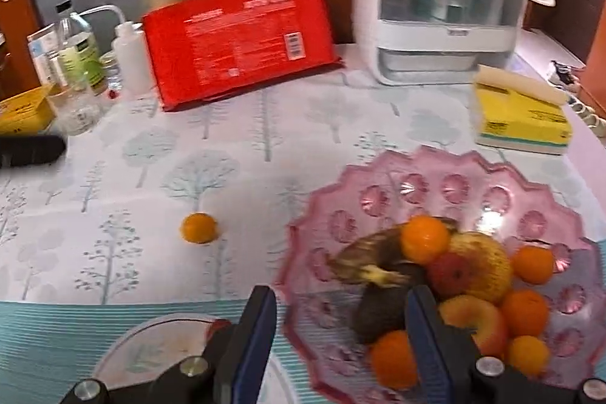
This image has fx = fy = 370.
(1) To make space for a caption beside the yellow tissue pack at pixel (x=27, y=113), away from the small orange at pixel (x=424, y=236), should the image be padded on the left or right edge?
Solution: left
(2) Tearing strips off a print of this image starting at its bottom, which of the small orange at pixel (x=424, y=236) or the yellow tissue pack is torn away first?
Solution: the small orange
(3) If they were exactly equal in size, which would fill less of the frame: the small orange at pixel (x=424, y=236) or the yellow tissue pack?
Solution: the yellow tissue pack
(4) From the camera's viewpoint, would 'go left of the yellow tissue pack' be a good hint for finding the small orange at pixel (x=424, y=236)?
Solution: no
(5) Dragging both straight at the camera, does the yellow tissue pack reach it before the small orange at pixel (x=424, y=236)?
Solution: no
